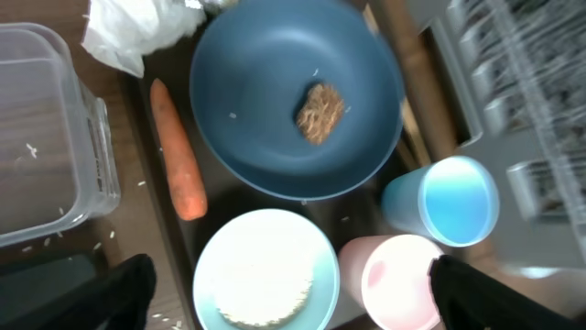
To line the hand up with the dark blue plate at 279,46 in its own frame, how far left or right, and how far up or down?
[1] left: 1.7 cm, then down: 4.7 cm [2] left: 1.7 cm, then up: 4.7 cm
[2] left: 1.7 cm, then up: 4.7 cm
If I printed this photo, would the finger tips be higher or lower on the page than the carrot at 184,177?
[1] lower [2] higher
[1] lower
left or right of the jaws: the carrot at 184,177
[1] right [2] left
[2] left
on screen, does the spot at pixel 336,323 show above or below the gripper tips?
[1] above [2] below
[2] below
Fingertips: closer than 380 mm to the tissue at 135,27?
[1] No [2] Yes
[2] Yes
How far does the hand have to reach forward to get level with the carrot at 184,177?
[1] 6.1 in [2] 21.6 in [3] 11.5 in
[1] 6.1 in
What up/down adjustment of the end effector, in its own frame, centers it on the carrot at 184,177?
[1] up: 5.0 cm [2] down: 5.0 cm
[2] down: 5.0 cm
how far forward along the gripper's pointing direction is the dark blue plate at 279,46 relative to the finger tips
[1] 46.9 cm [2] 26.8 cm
[2] 26.8 cm
